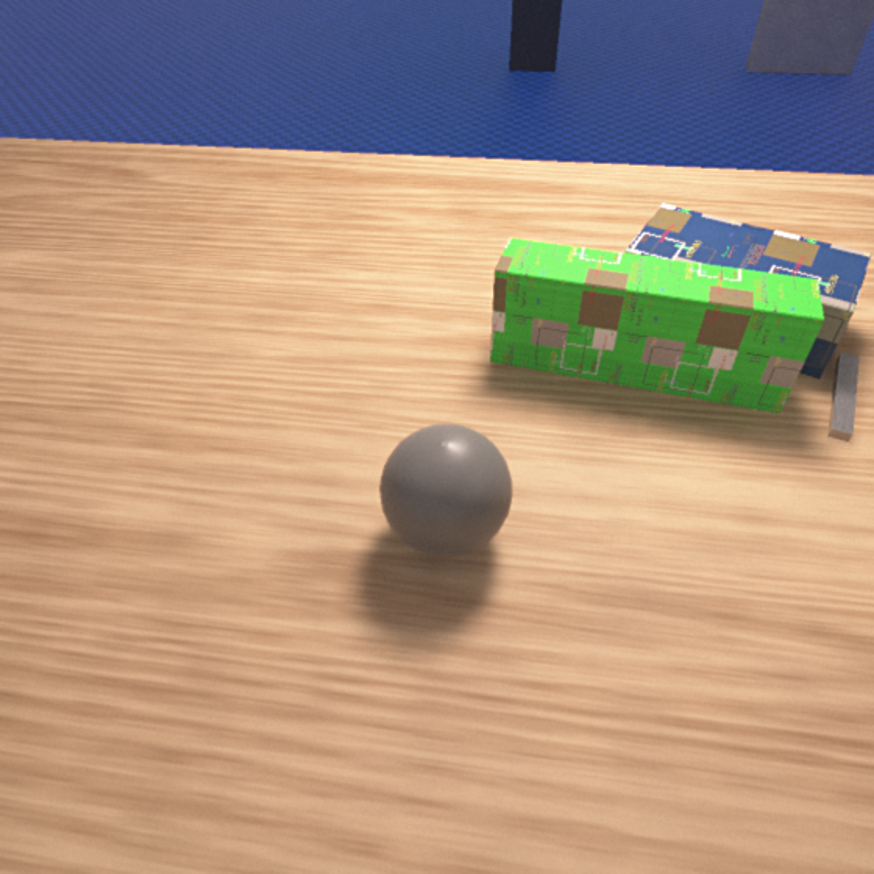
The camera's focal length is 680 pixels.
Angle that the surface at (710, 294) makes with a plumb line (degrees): 89
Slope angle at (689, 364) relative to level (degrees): 90
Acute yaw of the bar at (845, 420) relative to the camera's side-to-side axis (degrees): 64
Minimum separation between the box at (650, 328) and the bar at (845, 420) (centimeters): 2.8
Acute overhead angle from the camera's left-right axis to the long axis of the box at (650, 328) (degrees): 17
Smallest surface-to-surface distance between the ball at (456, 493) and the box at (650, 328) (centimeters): 11.0
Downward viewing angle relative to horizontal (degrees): 46
